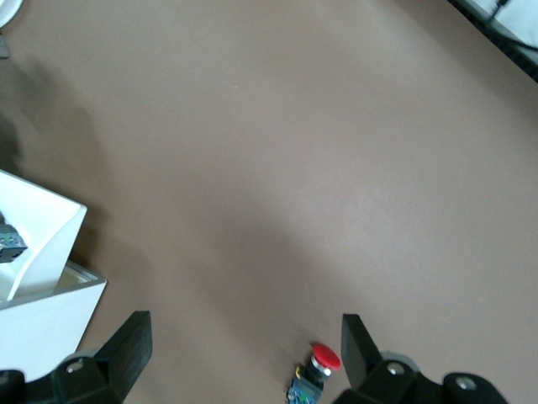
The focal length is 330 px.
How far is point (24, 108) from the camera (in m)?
0.51
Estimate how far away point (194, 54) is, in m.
0.47
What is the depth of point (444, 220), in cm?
40.5
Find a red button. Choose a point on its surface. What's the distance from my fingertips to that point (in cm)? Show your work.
Where the fingertips would meet: at (249, 321), depth ≈ 16.4 cm
Red button: at (325, 357), depth ≈ 39.1 cm
Forward = object depth - fingertip depth = 39.1 - 16.4 = 22.7 cm
Right of the fingertips ≈ 7.7 cm
Down from the fingertips ≈ 12.6 cm
Straight-line distance = √(forward² + right² + down²) = √(22.7² + 7.7² + 12.6²) = 27.1 cm
